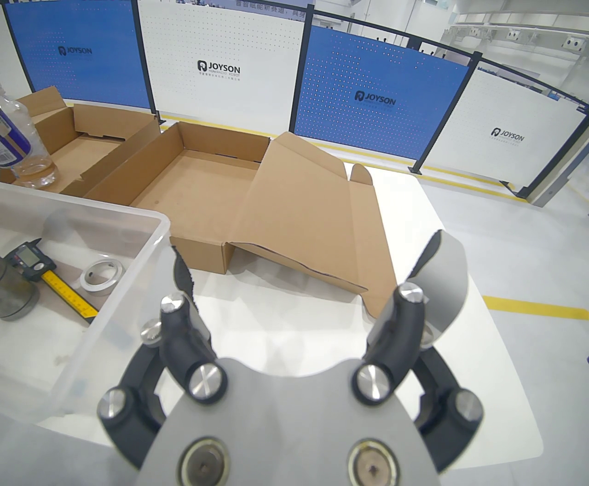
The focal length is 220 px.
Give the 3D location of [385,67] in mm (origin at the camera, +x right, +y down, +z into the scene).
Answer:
(802, -1460, 1879)

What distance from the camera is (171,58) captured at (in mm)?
1970

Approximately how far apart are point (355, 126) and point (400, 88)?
0.501 metres

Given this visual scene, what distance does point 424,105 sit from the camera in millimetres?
2046

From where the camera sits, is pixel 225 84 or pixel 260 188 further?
pixel 225 84

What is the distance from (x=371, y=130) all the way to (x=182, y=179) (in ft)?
7.608

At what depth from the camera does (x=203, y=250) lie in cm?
28.3

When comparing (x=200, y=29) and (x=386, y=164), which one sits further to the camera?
(x=386, y=164)

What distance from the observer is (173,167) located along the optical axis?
0.464 m

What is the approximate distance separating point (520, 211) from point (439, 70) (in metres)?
1.655

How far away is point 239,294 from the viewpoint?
0.975 ft

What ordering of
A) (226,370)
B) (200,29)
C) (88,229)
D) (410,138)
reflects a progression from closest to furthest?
1. (226,370)
2. (88,229)
3. (200,29)
4. (410,138)

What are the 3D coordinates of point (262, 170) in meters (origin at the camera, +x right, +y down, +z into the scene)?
(-0.057, -0.113, 0.393)

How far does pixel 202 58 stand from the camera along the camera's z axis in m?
1.958

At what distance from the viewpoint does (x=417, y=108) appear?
2.074m

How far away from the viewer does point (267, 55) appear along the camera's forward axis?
1.910 meters

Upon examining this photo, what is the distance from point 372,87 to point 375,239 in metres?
2.173

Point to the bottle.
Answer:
[27,156]
